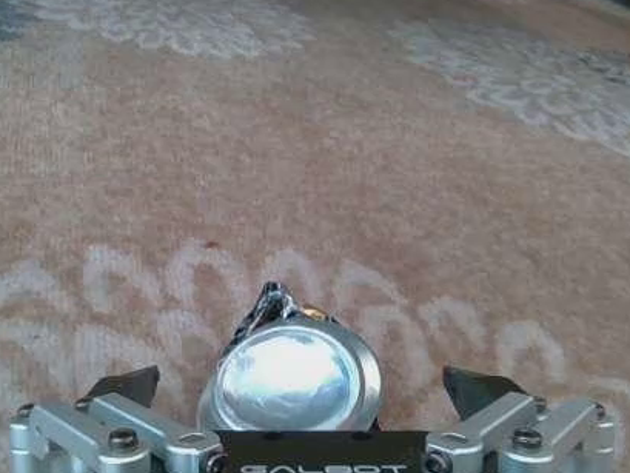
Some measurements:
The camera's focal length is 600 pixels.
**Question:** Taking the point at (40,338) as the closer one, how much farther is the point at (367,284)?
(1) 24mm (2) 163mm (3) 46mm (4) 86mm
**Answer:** 4

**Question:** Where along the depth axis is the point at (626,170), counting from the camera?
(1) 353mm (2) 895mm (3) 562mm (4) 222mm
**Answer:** 3

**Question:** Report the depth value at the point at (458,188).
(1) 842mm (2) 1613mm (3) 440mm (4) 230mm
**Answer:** 3

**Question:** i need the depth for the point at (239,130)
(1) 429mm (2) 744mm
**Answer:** 1

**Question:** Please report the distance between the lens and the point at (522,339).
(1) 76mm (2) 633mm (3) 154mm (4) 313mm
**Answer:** 4

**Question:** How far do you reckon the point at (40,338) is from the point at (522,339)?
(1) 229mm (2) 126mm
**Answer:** 1

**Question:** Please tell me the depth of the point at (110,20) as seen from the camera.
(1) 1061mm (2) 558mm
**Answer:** 2

